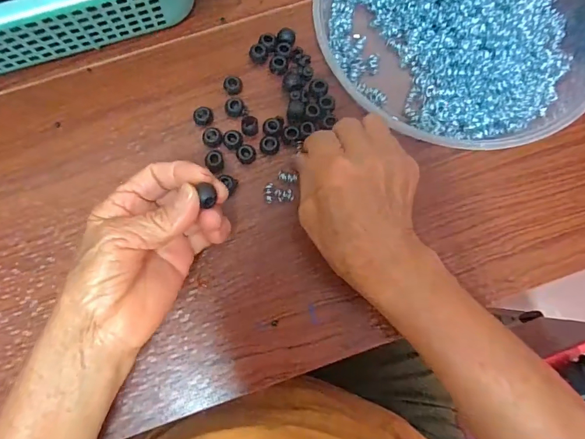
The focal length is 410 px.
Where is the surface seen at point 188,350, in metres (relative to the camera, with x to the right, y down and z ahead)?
(-0.077, 0.093, 0.298)

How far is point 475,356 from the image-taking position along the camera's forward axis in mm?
259

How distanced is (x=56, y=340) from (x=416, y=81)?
0.316 metres

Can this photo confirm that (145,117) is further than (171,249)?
Yes

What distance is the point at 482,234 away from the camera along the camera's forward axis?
1.099ft

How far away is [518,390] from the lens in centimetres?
26.1

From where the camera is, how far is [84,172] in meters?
0.308

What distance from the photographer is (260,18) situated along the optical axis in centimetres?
34.0

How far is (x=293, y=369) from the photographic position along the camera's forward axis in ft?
0.995

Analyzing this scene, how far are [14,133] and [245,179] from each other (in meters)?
0.190

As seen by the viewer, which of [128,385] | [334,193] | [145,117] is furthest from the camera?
[145,117]

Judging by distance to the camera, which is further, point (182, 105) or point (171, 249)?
point (182, 105)

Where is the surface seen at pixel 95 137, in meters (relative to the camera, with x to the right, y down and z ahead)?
(-0.163, -0.068, 0.313)

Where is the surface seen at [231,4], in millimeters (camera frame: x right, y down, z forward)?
(-55, -192, 339)

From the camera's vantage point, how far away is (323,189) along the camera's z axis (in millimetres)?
251

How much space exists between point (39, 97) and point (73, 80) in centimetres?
3.1

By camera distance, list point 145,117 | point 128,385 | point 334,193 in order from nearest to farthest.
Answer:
1. point 334,193
2. point 128,385
3. point 145,117

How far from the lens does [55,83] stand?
0.310 m

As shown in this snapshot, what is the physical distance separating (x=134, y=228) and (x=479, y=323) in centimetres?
21.0

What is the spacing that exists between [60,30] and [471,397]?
369mm

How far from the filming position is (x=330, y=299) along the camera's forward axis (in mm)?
307

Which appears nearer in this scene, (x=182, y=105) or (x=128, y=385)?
(x=128, y=385)

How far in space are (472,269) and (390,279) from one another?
0.346 ft
